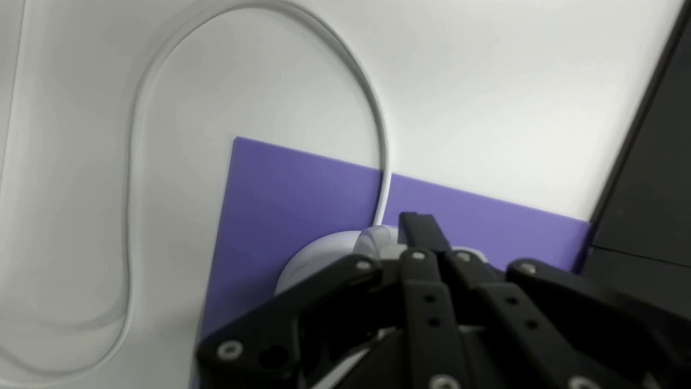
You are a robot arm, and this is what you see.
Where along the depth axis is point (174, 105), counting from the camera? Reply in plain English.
Point (174, 105) appears at a camera distance of 29.4 cm.

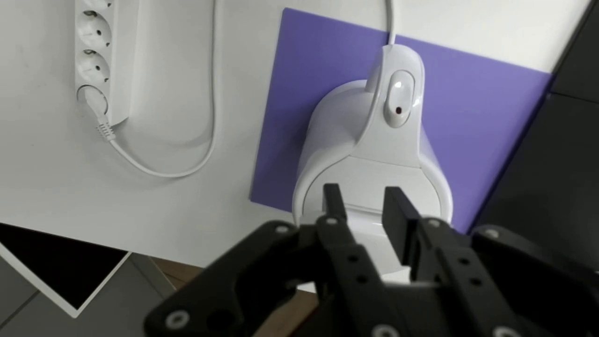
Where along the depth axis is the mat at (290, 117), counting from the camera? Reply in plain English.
The mat at (290, 117) appears at a camera distance of 42.7 cm.

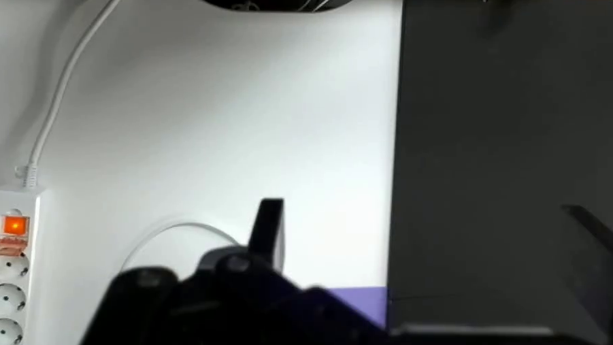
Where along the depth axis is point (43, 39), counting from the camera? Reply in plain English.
Point (43, 39) appears at a camera distance of 58.8 cm.

